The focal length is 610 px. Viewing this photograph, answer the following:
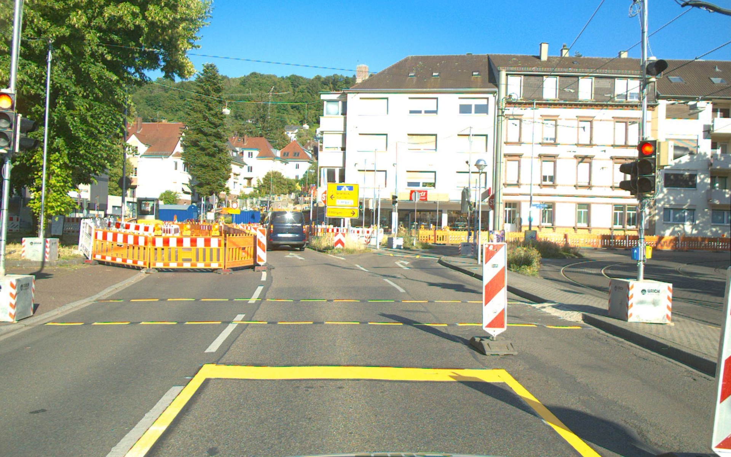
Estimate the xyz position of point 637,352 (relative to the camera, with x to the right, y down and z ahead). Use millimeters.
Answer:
(3281, 1508, 7596)

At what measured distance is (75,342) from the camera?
25.5 feet

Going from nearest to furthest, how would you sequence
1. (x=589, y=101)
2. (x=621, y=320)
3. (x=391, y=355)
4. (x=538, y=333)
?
(x=391, y=355) < (x=538, y=333) < (x=621, y=320) < (x=589, y=101)

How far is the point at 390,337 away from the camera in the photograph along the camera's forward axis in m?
8.25

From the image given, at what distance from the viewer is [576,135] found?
51213 millimetres

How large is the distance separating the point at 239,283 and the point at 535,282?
742cm

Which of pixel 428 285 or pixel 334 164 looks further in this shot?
pixel 334 164

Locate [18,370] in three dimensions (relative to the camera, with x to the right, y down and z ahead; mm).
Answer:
(-3599, 1415, 6260)

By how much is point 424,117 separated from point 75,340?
46.1 m

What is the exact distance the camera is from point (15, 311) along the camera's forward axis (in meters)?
9.10

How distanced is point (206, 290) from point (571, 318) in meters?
7.78

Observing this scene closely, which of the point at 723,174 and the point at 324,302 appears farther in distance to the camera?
the point at 723,174

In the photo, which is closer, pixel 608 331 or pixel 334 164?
pixel 608 331

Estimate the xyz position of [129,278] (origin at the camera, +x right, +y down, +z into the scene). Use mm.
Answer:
(-6252, 1335, 15857)

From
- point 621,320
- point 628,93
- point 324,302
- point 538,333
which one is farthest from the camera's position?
point 628,93

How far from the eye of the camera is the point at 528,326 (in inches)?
364

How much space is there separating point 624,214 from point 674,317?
4353 centimetres

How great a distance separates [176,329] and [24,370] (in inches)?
96.5

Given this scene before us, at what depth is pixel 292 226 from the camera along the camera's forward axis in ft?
102

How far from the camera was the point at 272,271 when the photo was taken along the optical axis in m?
18.6

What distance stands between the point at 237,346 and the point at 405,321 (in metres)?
3.05

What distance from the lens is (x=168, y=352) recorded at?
713 centimetres

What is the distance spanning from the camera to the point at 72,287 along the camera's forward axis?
43.8ft
